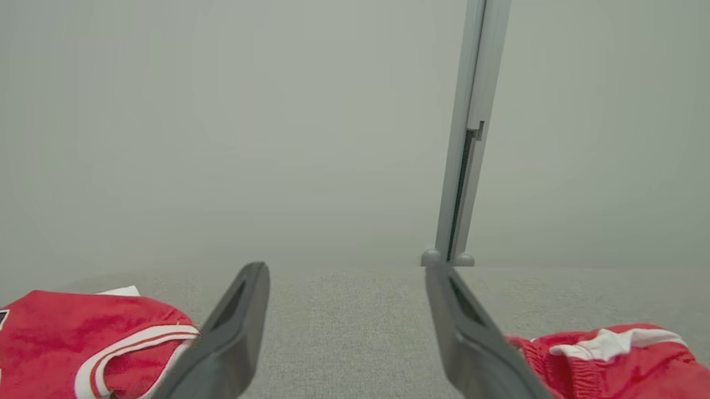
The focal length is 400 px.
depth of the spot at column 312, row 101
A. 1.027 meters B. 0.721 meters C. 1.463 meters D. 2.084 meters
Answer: B.
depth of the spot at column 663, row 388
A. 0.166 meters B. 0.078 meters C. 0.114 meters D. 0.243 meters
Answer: D.
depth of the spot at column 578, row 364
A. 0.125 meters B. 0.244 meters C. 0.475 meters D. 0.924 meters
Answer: B.
